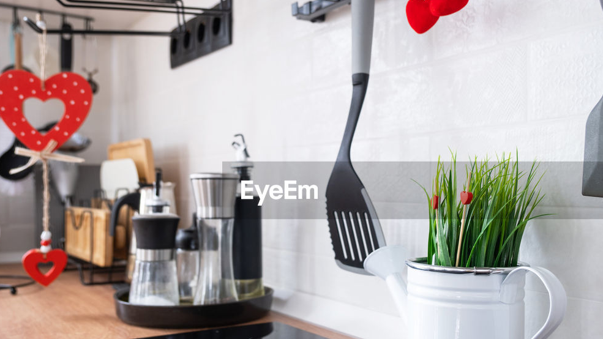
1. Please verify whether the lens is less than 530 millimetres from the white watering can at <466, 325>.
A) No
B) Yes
A) No
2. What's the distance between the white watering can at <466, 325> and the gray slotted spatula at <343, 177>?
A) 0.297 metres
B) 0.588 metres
A) 0.297 metres
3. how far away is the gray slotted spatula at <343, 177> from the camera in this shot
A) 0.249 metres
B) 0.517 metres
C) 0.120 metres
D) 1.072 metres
D) 1.072 metres
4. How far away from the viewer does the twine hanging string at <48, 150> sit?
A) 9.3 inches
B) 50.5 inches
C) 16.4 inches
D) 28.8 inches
B) 50.5 inches
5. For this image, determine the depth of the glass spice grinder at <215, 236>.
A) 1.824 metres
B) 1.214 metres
B) 1.214 metres
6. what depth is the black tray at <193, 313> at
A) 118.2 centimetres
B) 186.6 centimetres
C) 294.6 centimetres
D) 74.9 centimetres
A) 118.2 centimetres
